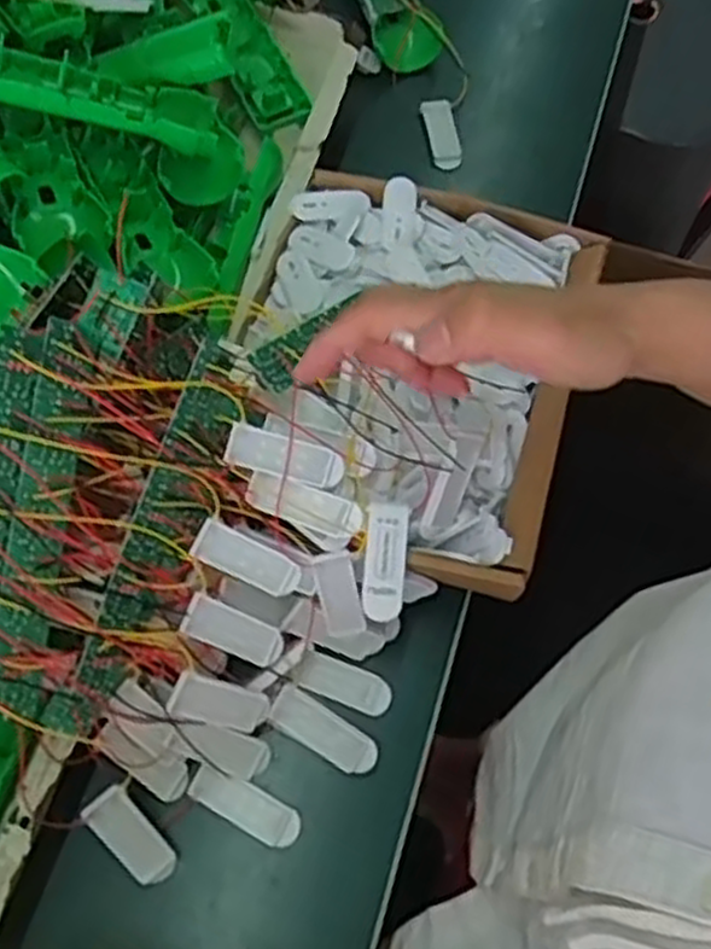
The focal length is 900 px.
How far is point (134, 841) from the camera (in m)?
0.44
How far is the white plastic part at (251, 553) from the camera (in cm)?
45.3
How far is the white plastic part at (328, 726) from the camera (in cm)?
47.5
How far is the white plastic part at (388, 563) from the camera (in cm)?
45.3
